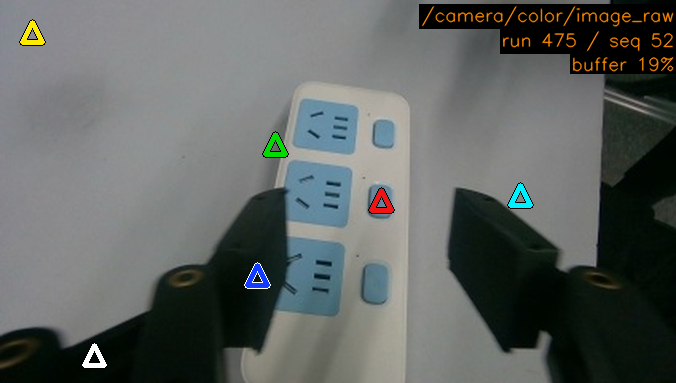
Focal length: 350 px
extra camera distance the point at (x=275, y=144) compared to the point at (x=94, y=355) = 6.5in.
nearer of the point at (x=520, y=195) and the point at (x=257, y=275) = The point at (x=257, y=275).
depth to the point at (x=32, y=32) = 9.6in.
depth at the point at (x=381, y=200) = 7.1in.
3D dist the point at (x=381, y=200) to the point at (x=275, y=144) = 3.3in.
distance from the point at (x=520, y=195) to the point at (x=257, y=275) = 8.0in.
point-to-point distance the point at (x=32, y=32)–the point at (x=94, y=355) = 11.5in.
